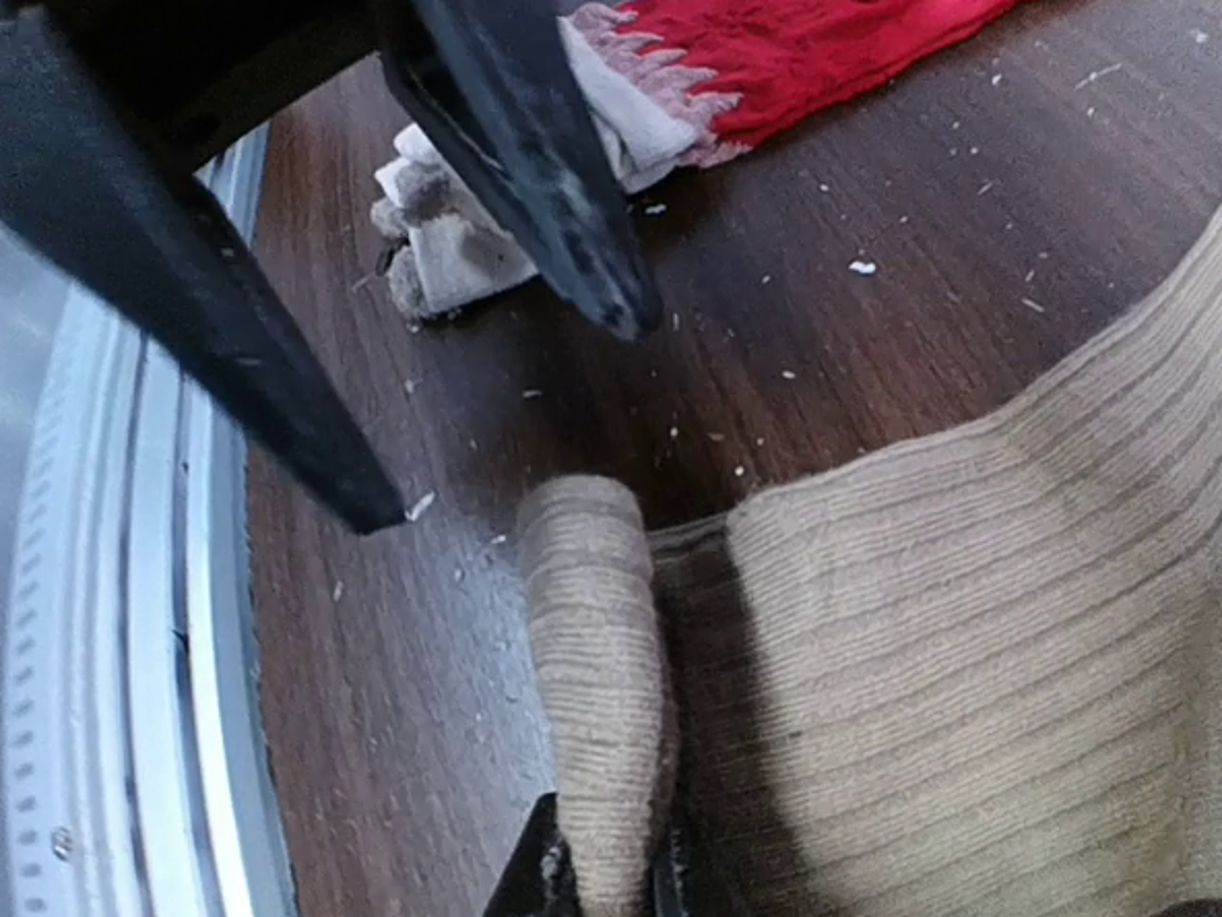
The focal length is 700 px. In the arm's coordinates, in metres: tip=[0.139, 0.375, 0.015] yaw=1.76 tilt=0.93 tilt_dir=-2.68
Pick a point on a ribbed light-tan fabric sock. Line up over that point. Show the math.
Ribbed light-tan fabric sock: at (960, 653)
Where the gripper would land: (637, 820)
Gap right in the picture ~ 0.052 m
Gap up in the picture ~ 0.022 m
Picture right, in the arm's axes = (cos(yaw), sin(yaw)) = (cos(1.76), sin(1.76)) = (-0.188, 0.982)
Picture up, in the arm's axes = (-sin(yaw), cos(yaw)) = (-0.982, -0.188)
Move = gap right * picture right + gap up * picture up = 0.052 * (-0.188, 0.982) + 0.022 * (-0.982, -0.188) = (-0.031, 0.047) m
New position = tip + move = (0.139, 0.375) + (-0.031, 0.047) = (0.108, 0.422) m
Distance to move = sqrt((-0.031)**2 + 0.047**2) = 0.056 m
Already lined up (within 0.02 m)? 0.056 >= 0.02, so no
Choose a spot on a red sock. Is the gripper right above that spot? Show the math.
Red sock: at (768, 40)
Where the gripper would land: (637, 820)
Gap right in the picture ~ 0.046 m
Gap up in the picture ~ 0.171 m
Picture right, in the arm's axes = (cos(yaw), sin(yaw)) = (cos(1.76), sin(1.76)) = (-0.188, 0.982)
Picture up, in the arm's axes = (-sin(yaw), cos(yaw)) = (-0.982, -0.188)
Move = gap right * picture right + gap up * picture up = 0.046 * (-0.188, 0.982) + 0.171 * (-0.982, -0.188) = (-0.177, 0.013) m
New position = tip + move = (0.139, 0.375) + (-0.177, 0.013) = (-0.038, 0.388) m
Distance to move = sqrt((-0.177)**2 + 0.013**2) = 0.177 m
Lined up (within 0.02 m)? 0.177 >= 0.02, so no
